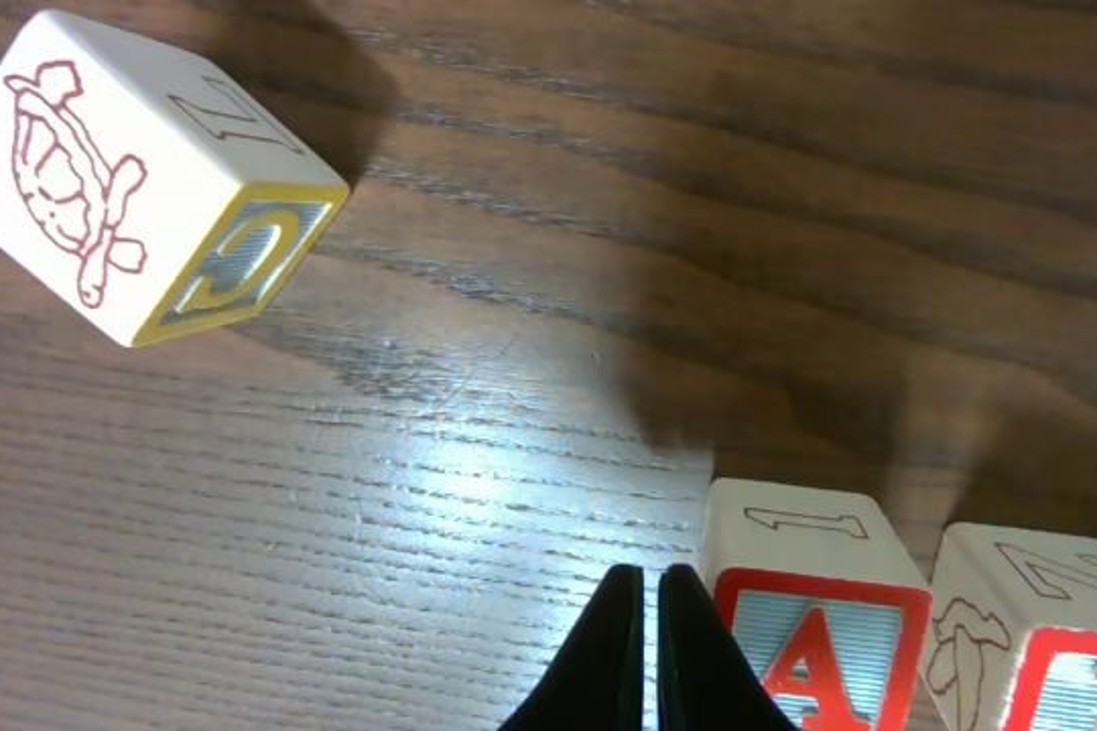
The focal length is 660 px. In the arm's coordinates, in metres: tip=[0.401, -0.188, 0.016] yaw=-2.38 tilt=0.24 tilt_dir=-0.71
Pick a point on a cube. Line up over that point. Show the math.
Cube: at (1071, 648)
Where the gripper would land: (641, 523)
Offset right in the picture ≈ 0.058 m
Offset up in the picture ≈ -0.001 m
Picture right, in the arm's axes = (cos(yaw), sin(yaw)) = (cos(-2.38), sin(-2.38)) = (-0.724, -0.690)
Picture up, in the arm's axes = (-sin(yaw), cos(yaw)) = (0.690, -0.724)
Move = offset right * picture right + offset up * picture up = 0.058 * (-0.724, -0.690) + (-0.001) * (0.690, -0.724) = (-0.043, -0.039) m
Goal = tip + move = (0.401, -0.188) + (-0.043, -0.039) = (0.358, -0.227) m
Distance to move = sqrt((-0.043)^2 + (-0.039)^2) = 0.058 m
Lined up already (within 0.02 m)? 0.058 >= 0.02, so no
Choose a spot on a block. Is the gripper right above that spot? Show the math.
Block: at (167, 202)
Where the gripper would land: (641, 523)
Offset right in the picture ≈ -0.058 m
Offset up in the picture ≈ 0.055 m
Picture right, in the arm's axes = (cos(yaw), sin(yaw)) = (cos(-2.38), sin(-2.38)) = (-0.724, -0.690)
Picture up, in the arm's axes = (-sin(yaw), cos(yaw)) = (0.690, -0.724)
Move = offset right * picture right + offset up * picture up = -0.058 * (-0.724, -0.690) + 0.055 * (0.690, -0.724) = (0.080, 0.000) m
Goal = tip + move = (0.401, -0.188) + (0.080, 0.000) = (0.481, -0.188) m
Distance to move = sqrt(0.080^2 + 0.000^2) = 0.080 m
Lined up (within 0.02 m)? 0.080 >= 0.02, so no
